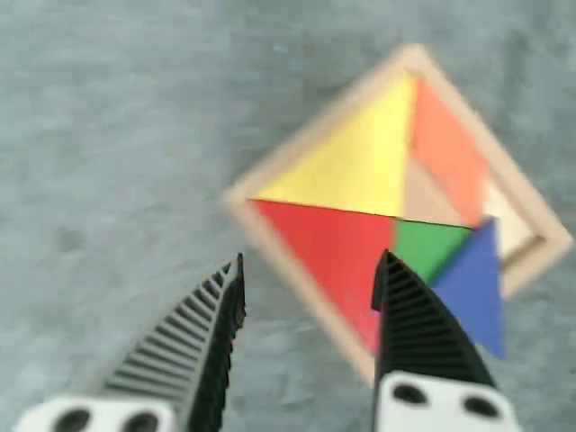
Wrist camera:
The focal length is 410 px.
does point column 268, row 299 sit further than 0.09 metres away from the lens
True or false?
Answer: True
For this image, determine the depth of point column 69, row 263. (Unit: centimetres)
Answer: It's 19.8 centimetres away.
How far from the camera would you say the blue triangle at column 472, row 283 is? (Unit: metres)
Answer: I'd say 0.185 metres.
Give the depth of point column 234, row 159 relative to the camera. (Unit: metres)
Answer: Its depth is about 0.192 metres.
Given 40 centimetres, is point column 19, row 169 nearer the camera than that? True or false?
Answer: True
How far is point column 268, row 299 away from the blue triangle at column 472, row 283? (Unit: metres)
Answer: Around 0.093 metres.
